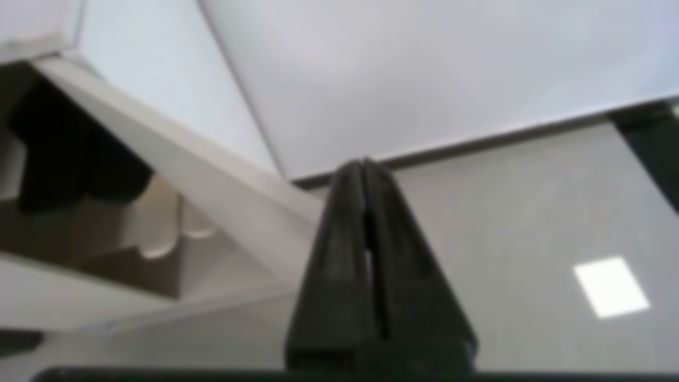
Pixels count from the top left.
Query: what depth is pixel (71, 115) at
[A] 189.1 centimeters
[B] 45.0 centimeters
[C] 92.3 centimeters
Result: B
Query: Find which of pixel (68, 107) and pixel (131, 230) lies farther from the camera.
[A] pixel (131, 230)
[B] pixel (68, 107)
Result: A
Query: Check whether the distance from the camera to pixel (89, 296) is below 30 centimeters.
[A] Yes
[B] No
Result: B
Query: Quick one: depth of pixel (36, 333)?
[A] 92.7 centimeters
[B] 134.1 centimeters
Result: A
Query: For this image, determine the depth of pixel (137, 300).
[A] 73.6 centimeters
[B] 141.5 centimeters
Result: A
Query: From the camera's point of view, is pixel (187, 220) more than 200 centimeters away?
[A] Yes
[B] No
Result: B
